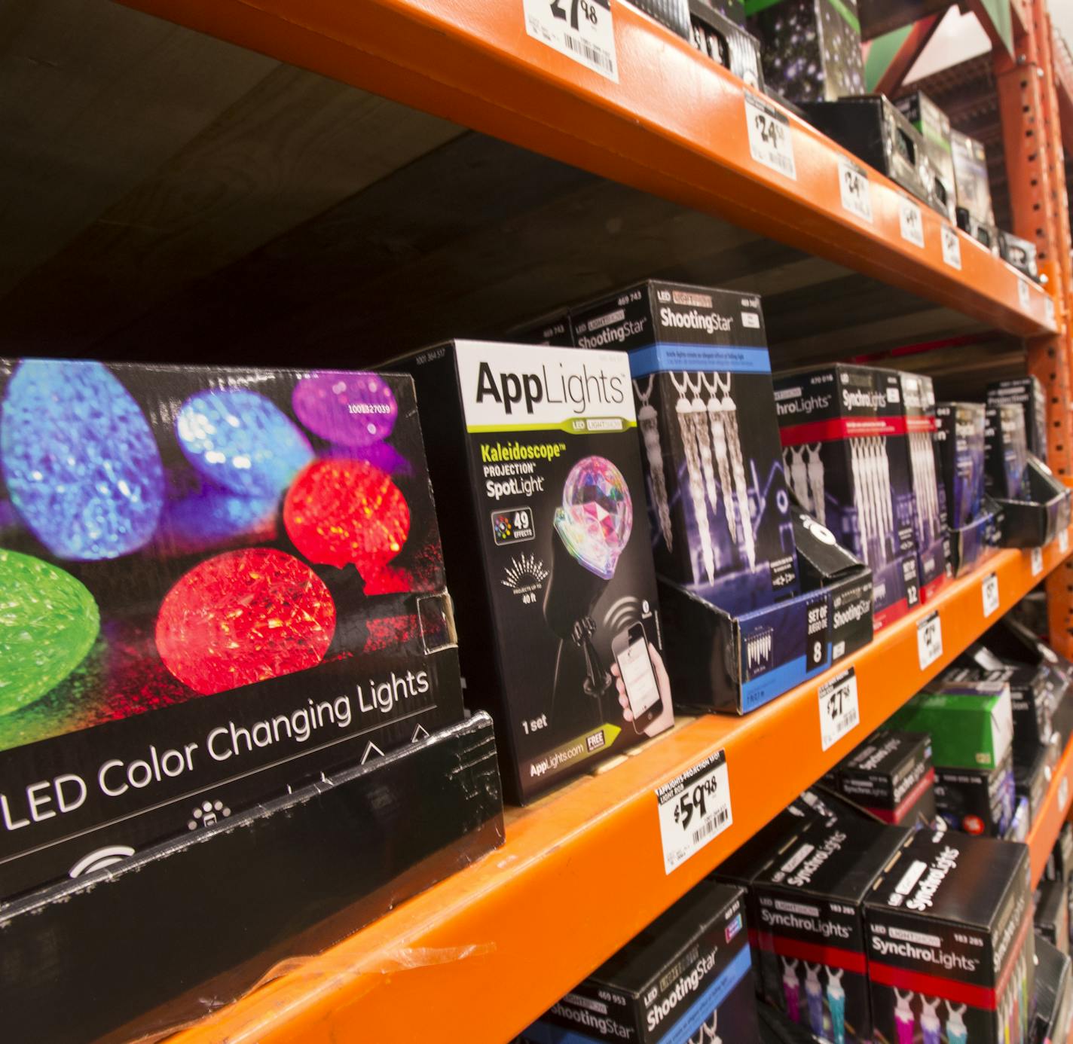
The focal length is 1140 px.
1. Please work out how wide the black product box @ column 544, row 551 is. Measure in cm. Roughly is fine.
14 cm
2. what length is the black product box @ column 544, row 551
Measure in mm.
295 mm
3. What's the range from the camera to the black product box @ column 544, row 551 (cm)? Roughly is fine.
77 cm
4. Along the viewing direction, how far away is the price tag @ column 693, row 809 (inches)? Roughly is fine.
31 in
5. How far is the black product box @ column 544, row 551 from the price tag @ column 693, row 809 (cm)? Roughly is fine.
21 cm
